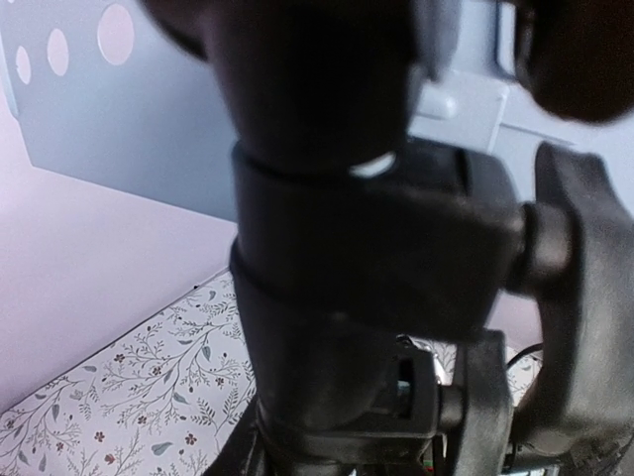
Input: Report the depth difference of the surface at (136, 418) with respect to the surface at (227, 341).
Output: About -14.4 centimeters
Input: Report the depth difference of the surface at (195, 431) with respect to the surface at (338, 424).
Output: About 34.8 centimeters
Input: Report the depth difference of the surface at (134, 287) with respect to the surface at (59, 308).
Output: About 11.7 centimeters
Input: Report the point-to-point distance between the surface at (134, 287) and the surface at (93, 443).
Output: About 27.4 centimeters
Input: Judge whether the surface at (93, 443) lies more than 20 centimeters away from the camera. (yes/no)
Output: Yes
